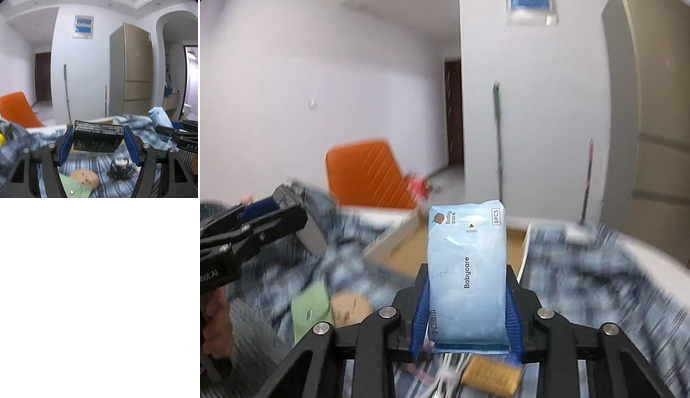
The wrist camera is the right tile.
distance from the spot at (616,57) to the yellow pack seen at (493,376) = 1.401 m.
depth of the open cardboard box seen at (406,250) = 0.419 m.
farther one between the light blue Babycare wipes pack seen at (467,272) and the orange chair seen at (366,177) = The orange chair.
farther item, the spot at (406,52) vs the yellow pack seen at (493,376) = The spot at (406,52).
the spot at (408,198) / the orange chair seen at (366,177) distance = 0.247 m.
